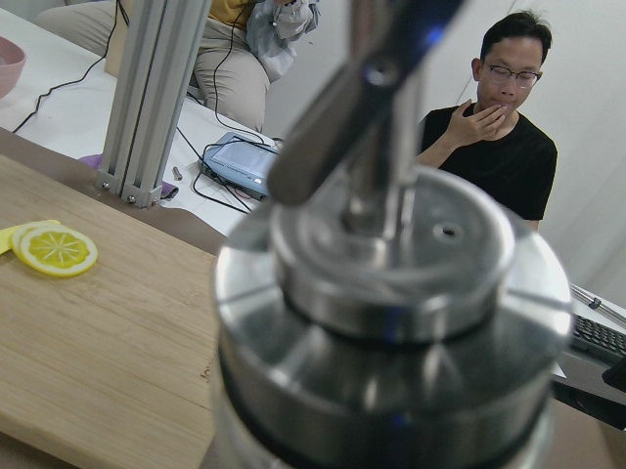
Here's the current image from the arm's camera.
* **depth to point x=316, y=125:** 10.3 centimetres
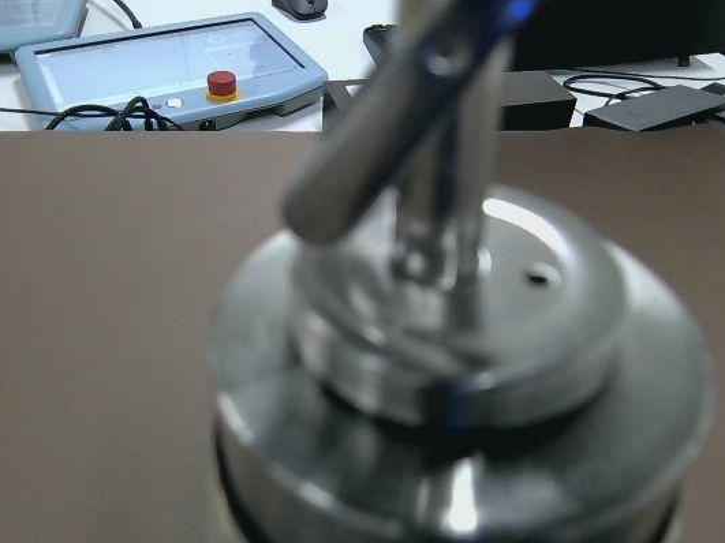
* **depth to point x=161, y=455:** 24.8 centimetres
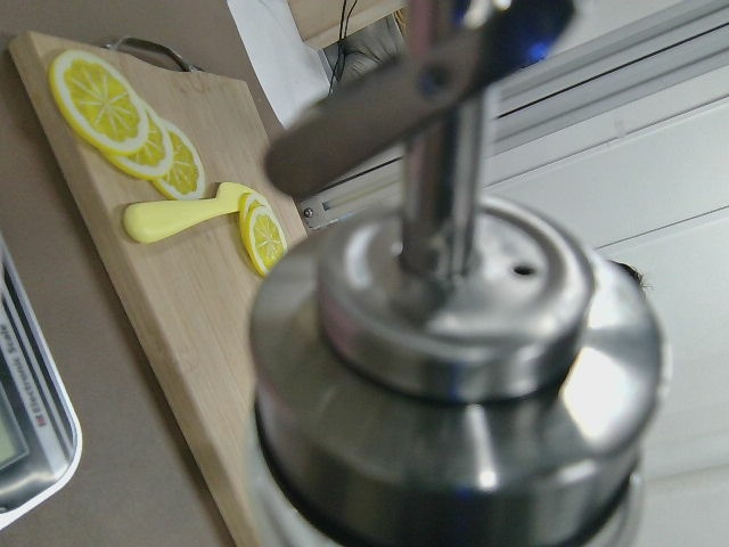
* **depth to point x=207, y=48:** 47.1 centimetres
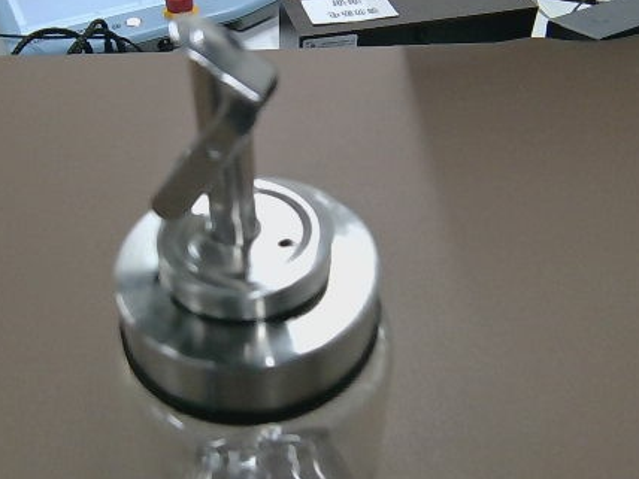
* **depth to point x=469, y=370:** 31.1 centimetres
